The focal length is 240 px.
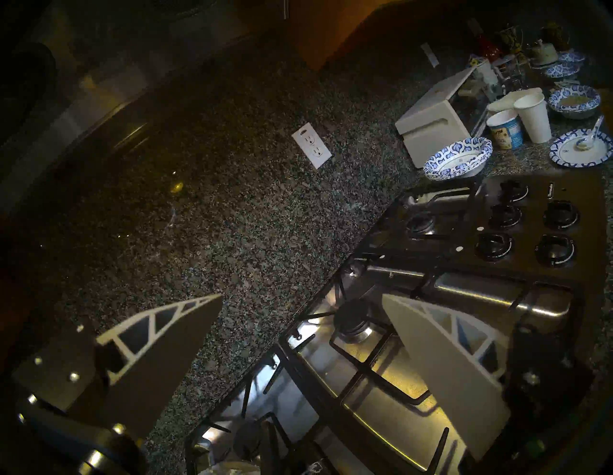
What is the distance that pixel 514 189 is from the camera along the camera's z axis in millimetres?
390

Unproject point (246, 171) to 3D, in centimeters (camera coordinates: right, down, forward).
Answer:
(-13.4, -15.4, 54.9)

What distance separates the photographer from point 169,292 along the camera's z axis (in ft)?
1.575

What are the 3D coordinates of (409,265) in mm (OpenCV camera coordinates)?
(212, 60, 449)

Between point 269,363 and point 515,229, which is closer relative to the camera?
point 515,229

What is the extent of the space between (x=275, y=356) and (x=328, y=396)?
0.592ft

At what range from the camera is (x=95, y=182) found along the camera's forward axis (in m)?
0.408

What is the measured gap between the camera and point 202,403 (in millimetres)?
506

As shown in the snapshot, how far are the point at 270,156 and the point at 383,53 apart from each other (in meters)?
0.612

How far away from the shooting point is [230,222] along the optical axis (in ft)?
1.759

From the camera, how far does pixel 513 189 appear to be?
0.392 metres

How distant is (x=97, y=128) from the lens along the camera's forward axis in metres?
0.366

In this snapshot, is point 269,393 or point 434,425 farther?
point 269,393

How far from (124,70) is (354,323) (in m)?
0.648

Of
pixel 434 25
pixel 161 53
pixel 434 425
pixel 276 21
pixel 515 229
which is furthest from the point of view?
pixel 434 25

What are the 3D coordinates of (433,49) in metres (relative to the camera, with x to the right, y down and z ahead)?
(0.598, -0.851, 0.897)

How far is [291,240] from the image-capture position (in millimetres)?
606

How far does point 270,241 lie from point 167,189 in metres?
0.260

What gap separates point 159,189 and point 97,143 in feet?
0.489

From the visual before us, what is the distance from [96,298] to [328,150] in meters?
0.665

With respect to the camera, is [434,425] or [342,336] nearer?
[434,425]

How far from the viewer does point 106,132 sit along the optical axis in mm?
381

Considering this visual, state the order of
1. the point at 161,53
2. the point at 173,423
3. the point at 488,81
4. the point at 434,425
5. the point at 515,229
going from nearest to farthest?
the point at 434,425
the point at 515,229
the point at 161,53
the point at 173,423
the point at 488,81
